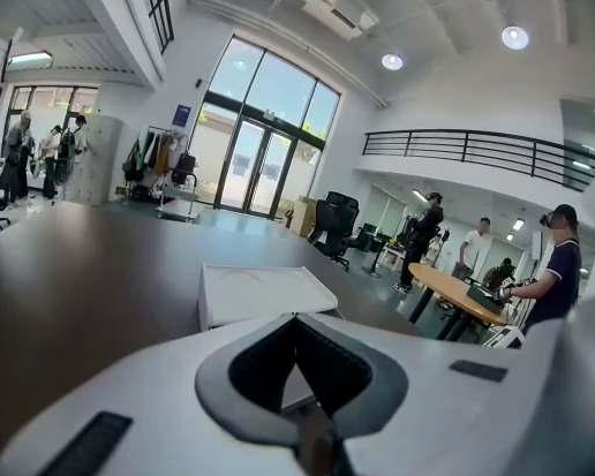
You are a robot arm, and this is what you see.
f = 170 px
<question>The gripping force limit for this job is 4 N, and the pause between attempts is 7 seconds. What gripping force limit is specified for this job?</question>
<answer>4 N</answer>
<question>is pixel <145, 212> behind pixel <313, 88> depth-wise
Reply YES or NO.</question>
<answer>NO.</answer>
<question>For pixel <175, 199> and pixel <271, 97>, whose distance to the camera is larger?</question>
<answer>Pixel <271, 97> is further.</answer>
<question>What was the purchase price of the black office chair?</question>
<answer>The photo cannot show that.</answer>
<question>Give me the range from the camera to pixel <170, 278>.</question>
<answer>Looks like 0.4 m.</answer>
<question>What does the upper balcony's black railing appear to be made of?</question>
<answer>The railing appears to be made of metal.</answer>
<question>Depth of the box near <263, 289> from the viewer?</question>
<answer>Roughly 0.3 m.</answer>
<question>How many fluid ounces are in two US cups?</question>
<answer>16 fluid ounces</answer>
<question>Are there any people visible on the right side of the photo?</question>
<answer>Yes, several people are visible on the right side.</answer>
